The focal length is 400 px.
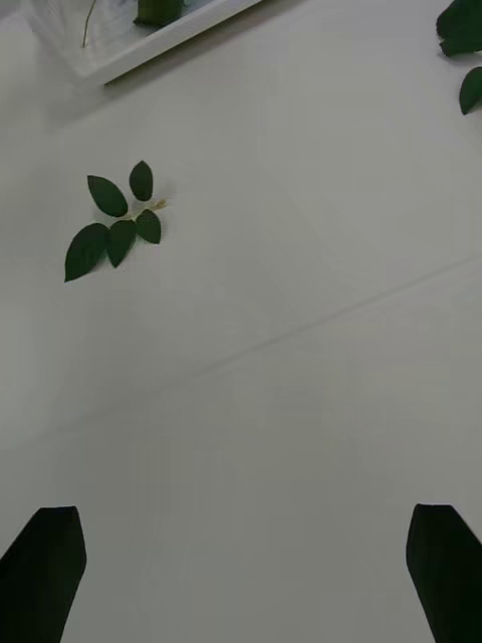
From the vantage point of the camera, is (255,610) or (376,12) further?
(376,12)

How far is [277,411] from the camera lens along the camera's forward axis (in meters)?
0.311

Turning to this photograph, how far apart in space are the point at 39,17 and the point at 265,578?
0.656 metres

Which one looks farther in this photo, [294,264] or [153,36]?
[153,36]

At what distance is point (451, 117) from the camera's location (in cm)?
37.7

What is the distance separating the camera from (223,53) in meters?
0.523

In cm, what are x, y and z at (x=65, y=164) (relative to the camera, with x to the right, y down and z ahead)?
(-22.7, -21.2, 52.3)

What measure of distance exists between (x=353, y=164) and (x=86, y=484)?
1.261 ft

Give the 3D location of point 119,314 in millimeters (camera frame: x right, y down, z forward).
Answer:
(-115, -8, 394)

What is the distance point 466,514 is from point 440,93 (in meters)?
0.385

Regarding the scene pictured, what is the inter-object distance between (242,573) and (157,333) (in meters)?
0.208

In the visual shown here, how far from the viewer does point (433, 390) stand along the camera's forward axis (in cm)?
28.4

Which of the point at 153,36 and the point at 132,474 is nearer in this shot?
the point at 132,474

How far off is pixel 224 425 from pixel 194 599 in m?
0.121

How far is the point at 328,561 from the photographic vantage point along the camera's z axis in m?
0.260

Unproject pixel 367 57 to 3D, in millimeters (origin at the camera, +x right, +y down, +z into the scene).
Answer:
(149, -301, 444)

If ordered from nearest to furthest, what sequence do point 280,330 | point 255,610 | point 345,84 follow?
point 255,610 < point 280,330 < point 345,84

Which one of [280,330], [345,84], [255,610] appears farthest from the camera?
[345,84]

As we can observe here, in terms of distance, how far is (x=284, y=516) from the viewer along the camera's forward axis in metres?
0.279

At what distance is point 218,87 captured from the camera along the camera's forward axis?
49.7cm

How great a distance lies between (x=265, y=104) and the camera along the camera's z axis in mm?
459

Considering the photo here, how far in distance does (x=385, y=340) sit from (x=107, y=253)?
0.295 meters

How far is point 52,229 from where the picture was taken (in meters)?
0.476
